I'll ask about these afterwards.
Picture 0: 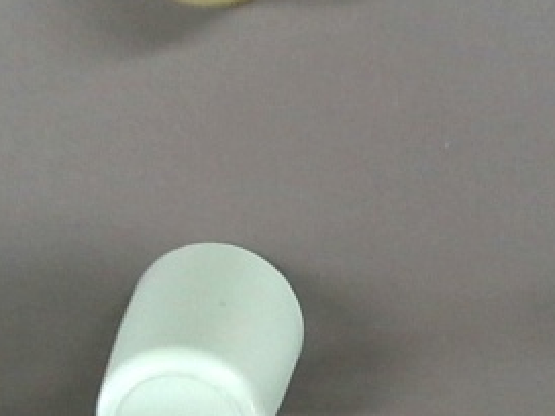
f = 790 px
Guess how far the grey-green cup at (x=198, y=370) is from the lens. approx. 24.8 cm
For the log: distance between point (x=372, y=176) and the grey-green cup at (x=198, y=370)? approx. 11.3 cm
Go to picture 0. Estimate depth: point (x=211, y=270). approx. 30.9 cm
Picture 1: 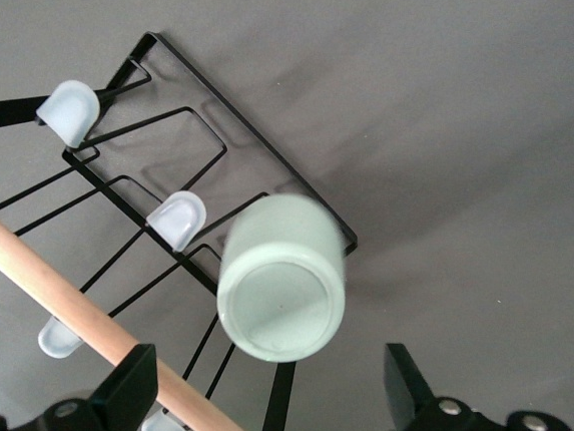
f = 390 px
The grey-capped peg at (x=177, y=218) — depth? approx. 18.2 cm
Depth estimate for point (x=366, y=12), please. approx. 26.6 cm
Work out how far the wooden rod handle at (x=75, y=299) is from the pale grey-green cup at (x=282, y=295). approx. 9.1 cm
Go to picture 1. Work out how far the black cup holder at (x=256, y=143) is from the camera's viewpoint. approx. 30.6 cm
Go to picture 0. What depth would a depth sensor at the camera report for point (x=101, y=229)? approx. 32.9 cm
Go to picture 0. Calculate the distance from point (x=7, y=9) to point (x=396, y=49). approx. 14.9 cm
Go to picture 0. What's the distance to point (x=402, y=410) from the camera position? approx. 34.5 cm
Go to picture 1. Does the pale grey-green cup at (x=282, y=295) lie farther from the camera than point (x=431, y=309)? no
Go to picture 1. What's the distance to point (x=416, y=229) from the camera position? approx. 31.5 cm
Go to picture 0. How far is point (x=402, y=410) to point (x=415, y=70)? approx. 14.9 cm
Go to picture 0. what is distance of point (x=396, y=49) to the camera approx. 30.3 cm
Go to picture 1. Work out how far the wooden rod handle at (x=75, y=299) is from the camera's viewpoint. approx. 16.9 cm
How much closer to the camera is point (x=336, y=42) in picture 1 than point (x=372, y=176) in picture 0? 4.3 cm
